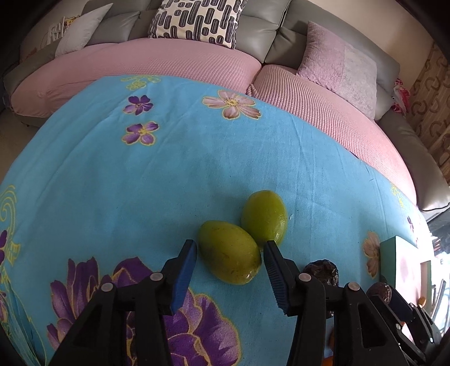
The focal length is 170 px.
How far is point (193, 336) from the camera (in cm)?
9.0
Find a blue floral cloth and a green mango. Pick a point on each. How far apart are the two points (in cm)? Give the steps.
Blue floral cloth: at (122, 176), depth ≈ 13.5 cm
Green mango: at (230, 253), depth ≈ 10.4 cm
Offset across the image ≈ 11.2 cm
Depth offset = 13.5 − 10.4 = 3.1 cm
Straight-line distance = √(offset across the image² + depth offset²) = √(11.2² + 3.1²) = 11.6 cm
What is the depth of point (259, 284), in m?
0.122
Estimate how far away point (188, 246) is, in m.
0.106
